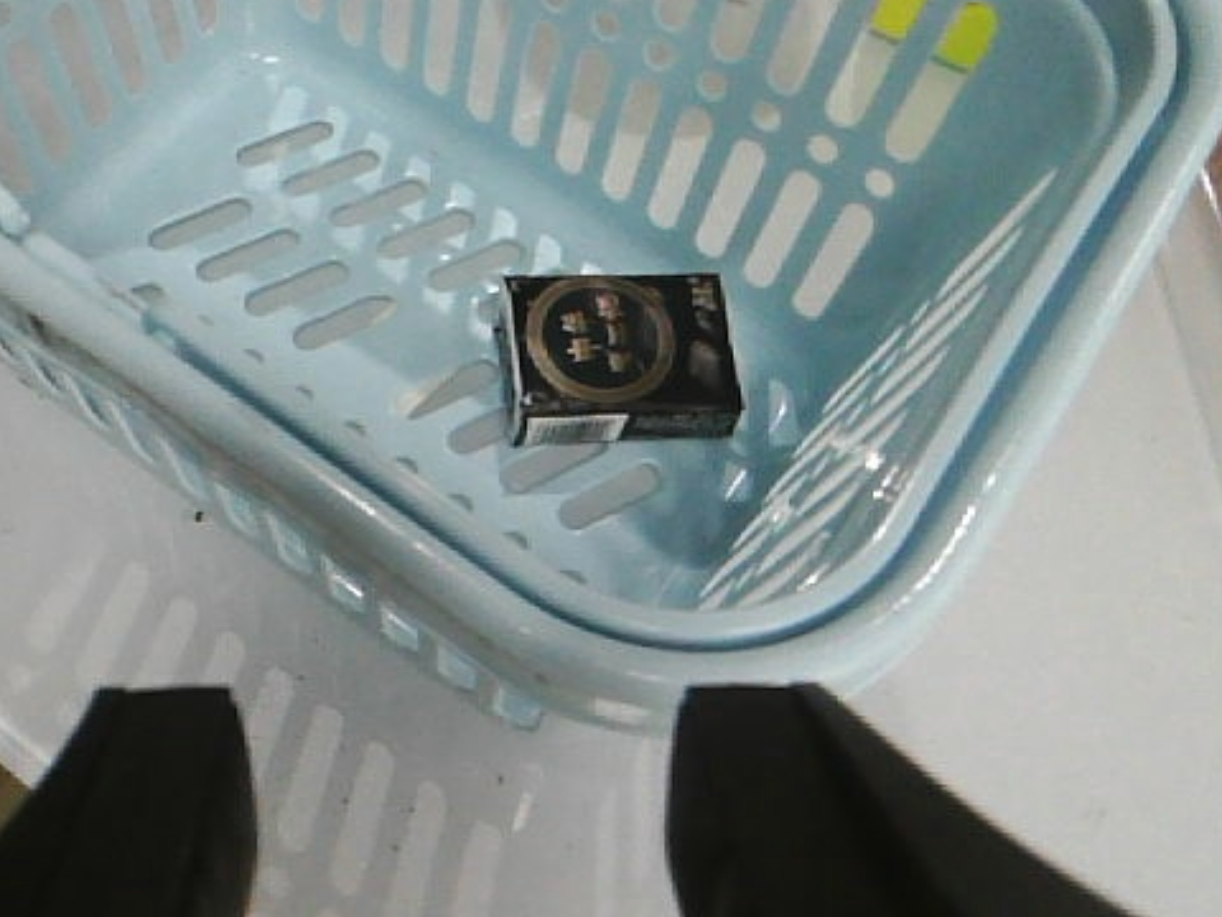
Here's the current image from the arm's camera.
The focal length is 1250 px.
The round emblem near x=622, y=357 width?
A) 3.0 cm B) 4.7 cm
B
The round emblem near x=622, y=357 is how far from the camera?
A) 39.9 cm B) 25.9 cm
A
